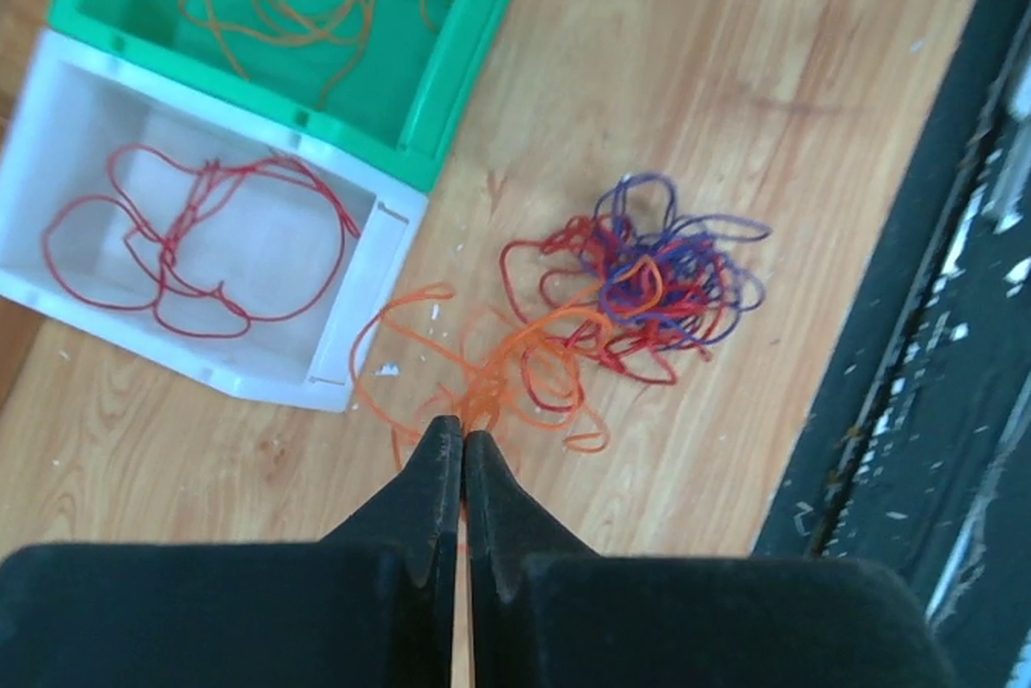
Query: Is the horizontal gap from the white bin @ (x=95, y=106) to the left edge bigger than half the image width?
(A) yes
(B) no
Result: B
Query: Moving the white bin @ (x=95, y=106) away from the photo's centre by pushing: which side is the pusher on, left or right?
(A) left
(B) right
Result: B
